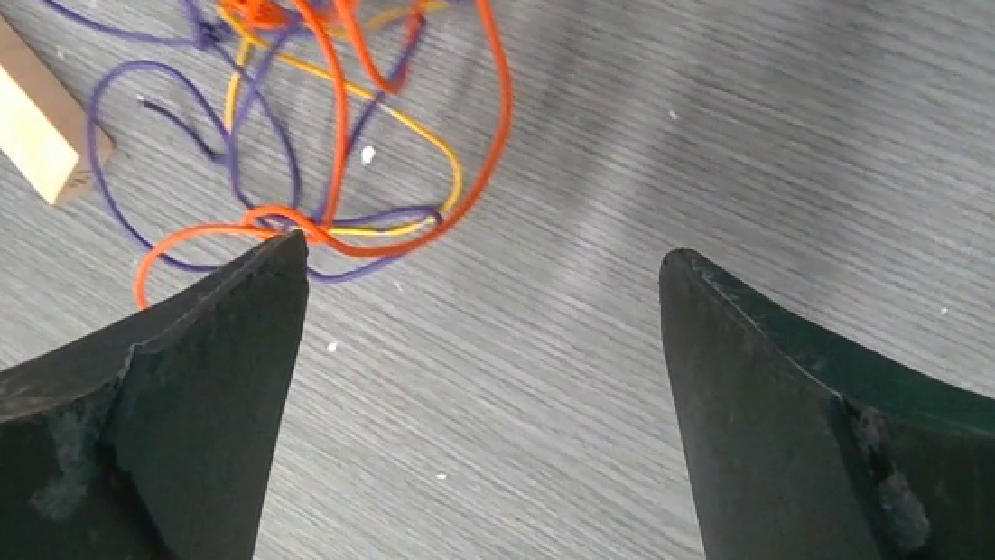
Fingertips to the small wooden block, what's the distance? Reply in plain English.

Distance from the fingertips to the small wooden block: 175 mm.

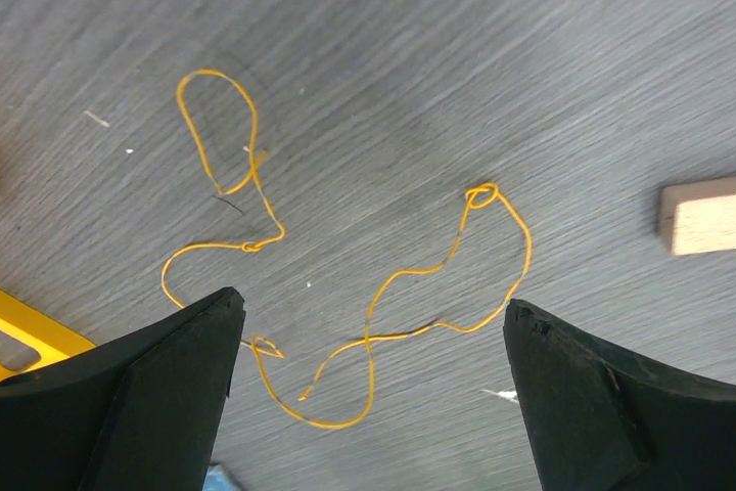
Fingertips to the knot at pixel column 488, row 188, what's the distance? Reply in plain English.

Distance from the fingertips to the knot at pixel column 488, row 188: 74 mm.

